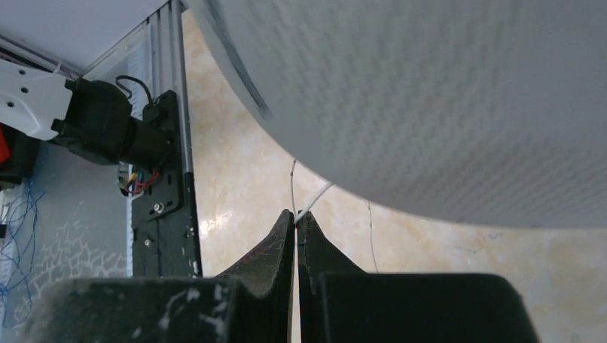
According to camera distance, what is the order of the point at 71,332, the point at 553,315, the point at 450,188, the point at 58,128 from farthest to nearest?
1. the point at 58,128
2. the point at 553,315
3. the point at 450,188
4. the point at 71,332

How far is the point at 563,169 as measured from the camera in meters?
0.08

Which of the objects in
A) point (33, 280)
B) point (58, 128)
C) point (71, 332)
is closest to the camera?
point (71, 332)

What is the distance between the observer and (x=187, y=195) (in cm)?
44.0

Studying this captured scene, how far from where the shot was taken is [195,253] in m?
0.41

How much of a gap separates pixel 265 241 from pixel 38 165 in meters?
0.79

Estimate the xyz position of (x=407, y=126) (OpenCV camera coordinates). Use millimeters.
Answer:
(23, -10, 70)

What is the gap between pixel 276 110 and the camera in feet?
0.24

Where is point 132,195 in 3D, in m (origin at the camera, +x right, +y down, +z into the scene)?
(-0.260, 0.036, 0.496)

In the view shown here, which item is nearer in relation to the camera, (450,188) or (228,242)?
(450,188)

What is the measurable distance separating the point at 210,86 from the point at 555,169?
0.47 metres

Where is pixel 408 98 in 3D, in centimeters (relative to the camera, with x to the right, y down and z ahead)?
(2.1, -1.4, 6.4)

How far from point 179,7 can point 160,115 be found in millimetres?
228

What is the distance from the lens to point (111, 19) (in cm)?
61.5

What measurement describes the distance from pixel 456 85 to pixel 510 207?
0.191 ft

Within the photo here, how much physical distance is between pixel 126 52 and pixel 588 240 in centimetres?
73.3

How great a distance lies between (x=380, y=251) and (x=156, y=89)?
17.98 inches

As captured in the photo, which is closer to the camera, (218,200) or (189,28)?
(218,200)

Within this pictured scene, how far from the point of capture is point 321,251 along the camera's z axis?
9.4 cm

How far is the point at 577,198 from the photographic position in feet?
0.29

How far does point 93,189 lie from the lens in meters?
0.55

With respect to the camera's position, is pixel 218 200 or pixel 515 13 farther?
pixel 218 200

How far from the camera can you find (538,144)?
71 mm
